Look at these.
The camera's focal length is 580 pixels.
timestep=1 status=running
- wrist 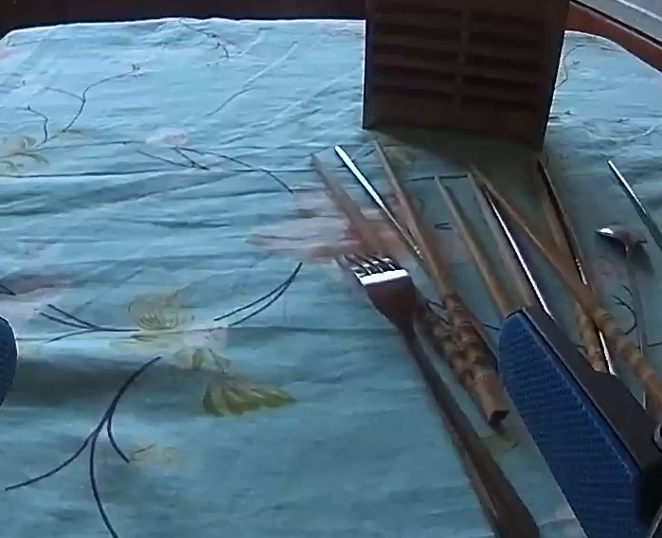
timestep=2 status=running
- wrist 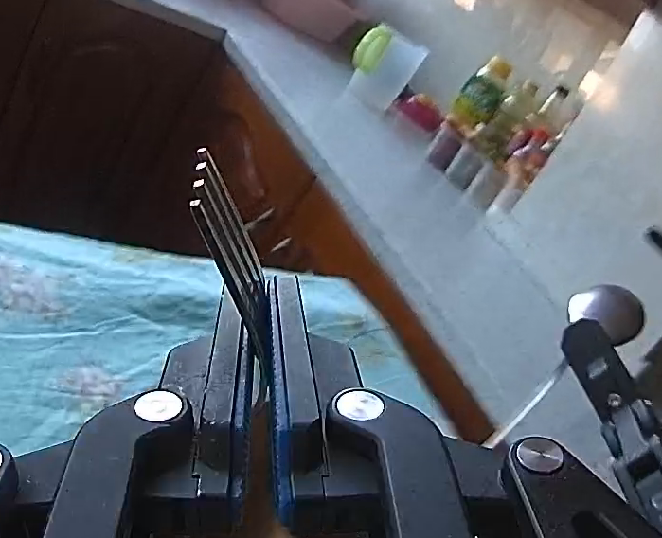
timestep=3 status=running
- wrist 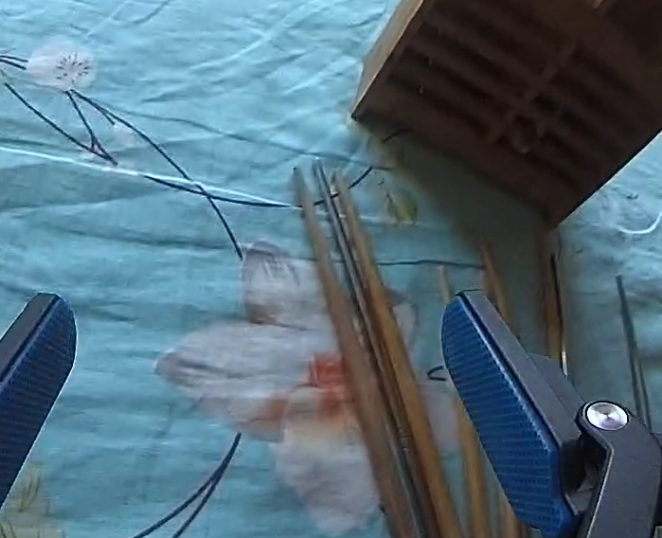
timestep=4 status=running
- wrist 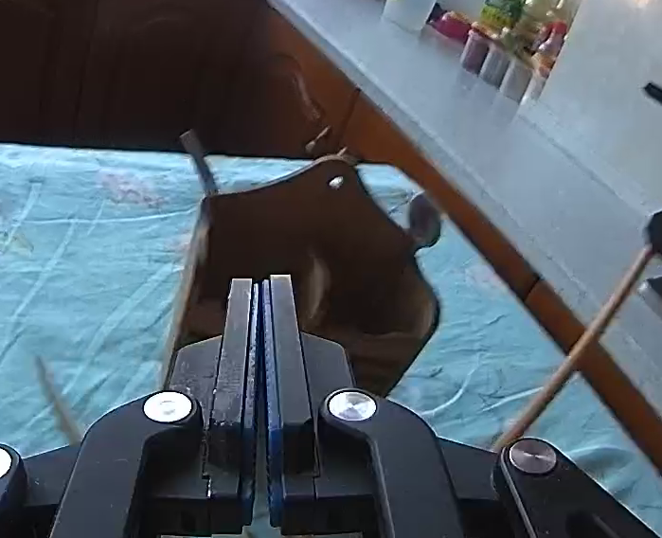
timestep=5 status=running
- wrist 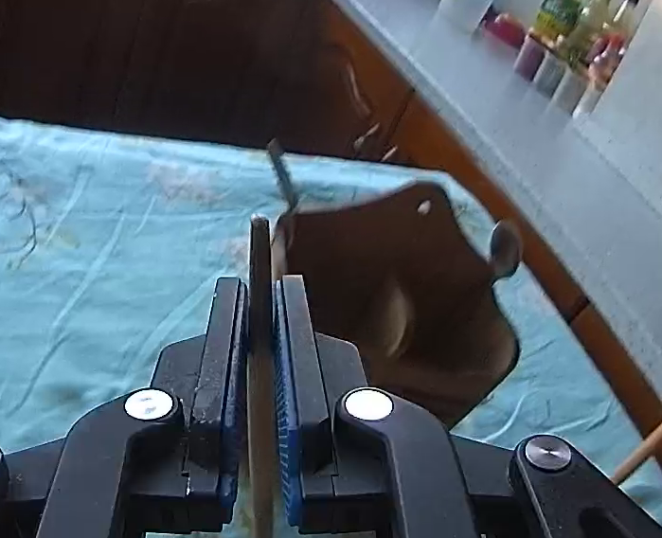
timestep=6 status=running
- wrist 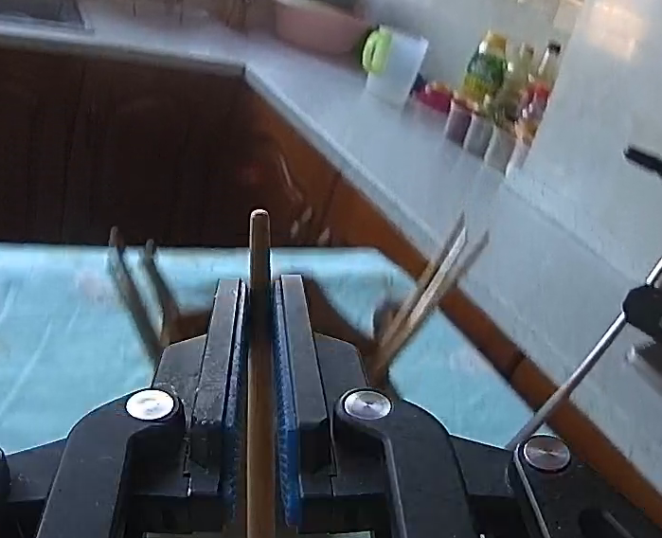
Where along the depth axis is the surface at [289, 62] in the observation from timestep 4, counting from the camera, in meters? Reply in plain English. 1.096 m from the camera.
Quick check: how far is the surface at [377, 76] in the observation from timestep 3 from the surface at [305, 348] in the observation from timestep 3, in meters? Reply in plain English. 0.137 m
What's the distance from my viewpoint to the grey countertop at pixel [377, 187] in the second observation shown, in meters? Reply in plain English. About 0.818 m from the camera.
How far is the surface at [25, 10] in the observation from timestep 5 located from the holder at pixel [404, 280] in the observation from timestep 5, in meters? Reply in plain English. Roughly 1.036 m.
